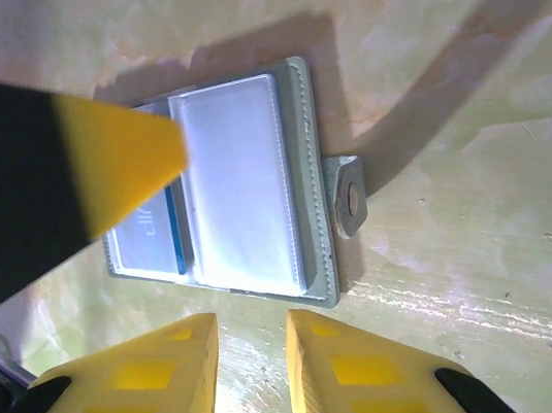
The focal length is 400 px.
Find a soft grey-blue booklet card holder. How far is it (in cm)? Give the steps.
Position in the image: (232, 184)
Opposite edges: (226, 289), (258, 70)
Span in the image = sqrt((258 - 226)**2 + (289 - 70)**2) = 221 px
Actual span ~ 10.5 cm
Depth = focal length * actual span / span in the image = 400 * 10.5 / 221 = 19.0 cm
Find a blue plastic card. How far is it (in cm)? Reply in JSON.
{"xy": [151, 236], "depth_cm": 22.3}
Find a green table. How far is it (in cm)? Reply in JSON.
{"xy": [448, 80], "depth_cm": 13.2}
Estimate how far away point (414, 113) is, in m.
0.140
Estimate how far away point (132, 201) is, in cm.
10.2
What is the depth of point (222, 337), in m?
0.217
